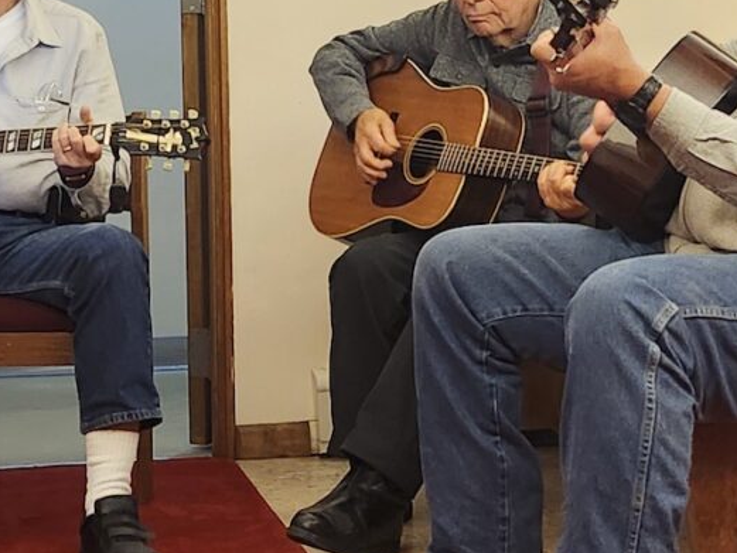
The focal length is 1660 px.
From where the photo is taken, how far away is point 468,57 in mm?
3073

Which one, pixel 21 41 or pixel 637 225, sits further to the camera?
pixel 21 41

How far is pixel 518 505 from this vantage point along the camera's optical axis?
6.85 feet

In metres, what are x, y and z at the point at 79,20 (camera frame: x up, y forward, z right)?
(0.49, 3.19, -0.55)

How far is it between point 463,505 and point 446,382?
15 cm

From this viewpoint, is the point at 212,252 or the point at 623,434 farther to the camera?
the point at 212,252

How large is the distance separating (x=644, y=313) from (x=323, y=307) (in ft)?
6.23

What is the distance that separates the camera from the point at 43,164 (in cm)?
303

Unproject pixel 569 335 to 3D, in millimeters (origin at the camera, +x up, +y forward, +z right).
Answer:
(-66, 1841, 223)

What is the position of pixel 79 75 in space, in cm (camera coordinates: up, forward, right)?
(38, 312, -54)

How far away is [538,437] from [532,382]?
0.69 metres

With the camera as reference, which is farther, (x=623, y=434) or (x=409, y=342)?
(x=409, y=342)

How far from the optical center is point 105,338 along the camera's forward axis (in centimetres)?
280

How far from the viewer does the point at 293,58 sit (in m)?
3.57

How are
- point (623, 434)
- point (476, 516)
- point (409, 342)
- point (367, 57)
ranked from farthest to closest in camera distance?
point (367, 57), point (409, 342), point (476, 516), point (623, 434)

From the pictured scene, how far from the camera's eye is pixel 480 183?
2922mm

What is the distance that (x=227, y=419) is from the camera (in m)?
3.62

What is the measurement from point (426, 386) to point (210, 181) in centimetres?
158

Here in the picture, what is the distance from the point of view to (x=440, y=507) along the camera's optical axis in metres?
2.10

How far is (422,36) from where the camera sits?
3.16 meters

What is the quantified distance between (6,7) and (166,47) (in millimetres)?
1588

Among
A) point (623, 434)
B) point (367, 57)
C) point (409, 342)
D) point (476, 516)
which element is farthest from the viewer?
point (367, 57)

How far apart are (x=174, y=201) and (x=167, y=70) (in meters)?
0.38
